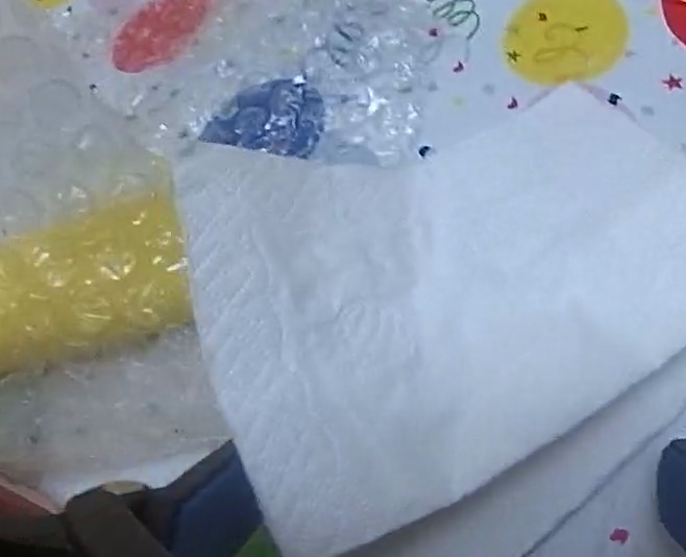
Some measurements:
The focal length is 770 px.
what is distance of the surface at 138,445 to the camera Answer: Roughly 188 millimeters
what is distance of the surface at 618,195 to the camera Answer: Roughly 185 millimeters
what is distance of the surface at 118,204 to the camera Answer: Roughly 207 millimeters
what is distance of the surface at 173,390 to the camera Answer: Roughly 192 millimeters
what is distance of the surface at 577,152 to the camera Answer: Roughly 197 millimeters
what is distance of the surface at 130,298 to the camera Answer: Roughly 191 millimeters
